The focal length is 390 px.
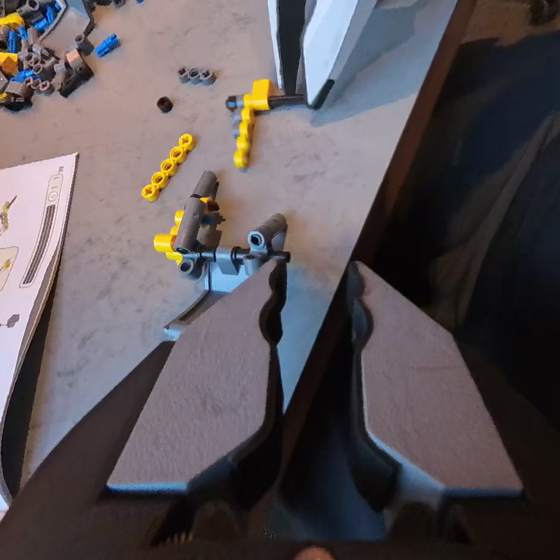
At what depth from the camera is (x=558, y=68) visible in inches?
9.93

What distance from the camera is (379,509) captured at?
0.246ft

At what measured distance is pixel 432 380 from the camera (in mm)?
79

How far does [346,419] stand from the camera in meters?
0.22

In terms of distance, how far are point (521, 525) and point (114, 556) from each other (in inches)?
2.33

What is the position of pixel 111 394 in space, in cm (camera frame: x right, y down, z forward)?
(-3.4, 2.4, 8.3)

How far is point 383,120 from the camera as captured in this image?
0.586 ft

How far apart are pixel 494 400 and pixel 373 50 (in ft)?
0.59

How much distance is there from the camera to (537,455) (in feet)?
0.20

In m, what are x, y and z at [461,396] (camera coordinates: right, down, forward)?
(0.037, 0.024, 0.075)

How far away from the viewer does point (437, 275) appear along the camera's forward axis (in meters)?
0.29

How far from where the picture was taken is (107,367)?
185 millimetres

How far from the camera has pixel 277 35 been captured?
179 mm

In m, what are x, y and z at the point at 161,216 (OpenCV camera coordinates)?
(-0.057, -0.031, 0.204)

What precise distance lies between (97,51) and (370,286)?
0.24 meters
